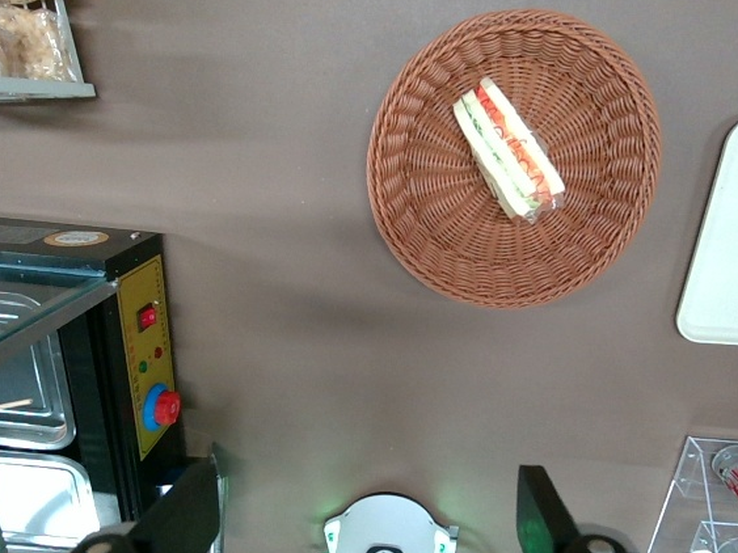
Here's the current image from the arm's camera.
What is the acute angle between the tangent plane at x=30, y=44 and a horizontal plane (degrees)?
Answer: 11°.
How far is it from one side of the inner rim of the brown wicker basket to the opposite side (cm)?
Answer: 27.4 centimetres.
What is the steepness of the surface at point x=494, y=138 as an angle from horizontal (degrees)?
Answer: 43°.
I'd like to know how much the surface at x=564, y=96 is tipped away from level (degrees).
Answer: 5°.
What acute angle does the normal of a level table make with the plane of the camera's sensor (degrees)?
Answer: 70°.
